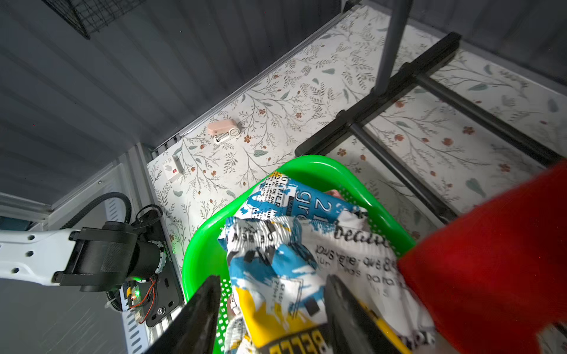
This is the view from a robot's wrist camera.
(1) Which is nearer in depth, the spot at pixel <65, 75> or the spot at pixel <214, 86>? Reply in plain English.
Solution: Looking at the spot at pixel <65, 75> and the spot at pixel <214, 86>, the camera sits closer to the spot at pixel <65, 75>.
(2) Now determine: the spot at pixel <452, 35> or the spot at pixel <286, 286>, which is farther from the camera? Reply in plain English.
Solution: Measured from the camera, the farther of the spot at pixel <452, 35> and the spot at pixel <286, 286> is the spot at pixel <452, 35>.
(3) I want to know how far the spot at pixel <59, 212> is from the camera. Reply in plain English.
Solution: The picture puts the spot at pixel <59, 212> at a depth of 518 millimetres.
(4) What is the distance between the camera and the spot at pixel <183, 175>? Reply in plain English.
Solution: Relative to the camera, the spot at pixel <183, 175> sits at a depth of 459 millimetres.
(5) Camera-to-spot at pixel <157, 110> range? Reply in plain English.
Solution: The spot at pixel <157, 110> lies at roughly 513 millimetres from the camera.
